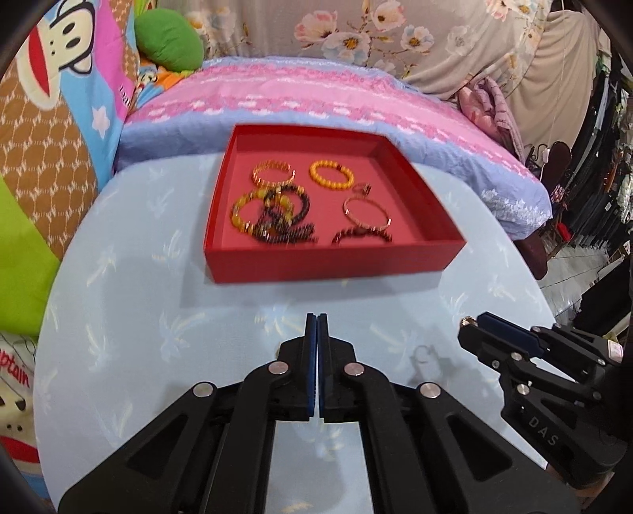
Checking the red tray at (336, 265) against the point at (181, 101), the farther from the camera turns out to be the point at (181, 101).
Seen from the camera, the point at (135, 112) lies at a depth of 0.349m.
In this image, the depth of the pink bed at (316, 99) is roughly 0.479m.
